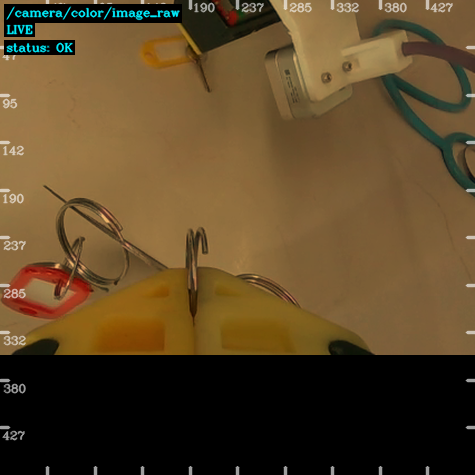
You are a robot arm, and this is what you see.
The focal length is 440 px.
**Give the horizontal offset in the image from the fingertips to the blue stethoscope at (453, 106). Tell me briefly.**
Maybe 26.3 cm right.

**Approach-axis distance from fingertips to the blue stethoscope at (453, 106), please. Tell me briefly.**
Estimated 33.8 cm.

